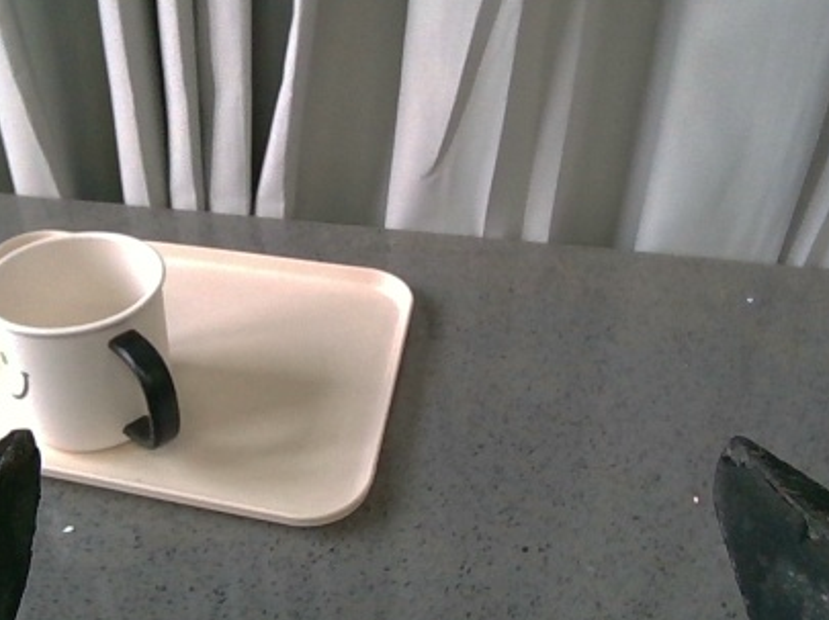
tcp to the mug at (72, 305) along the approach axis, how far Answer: Looking down the gripper's axis, the fingertips are behind the mug at (72, 305) by 30.9 cm.
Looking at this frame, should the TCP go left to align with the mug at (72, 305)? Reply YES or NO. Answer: YES
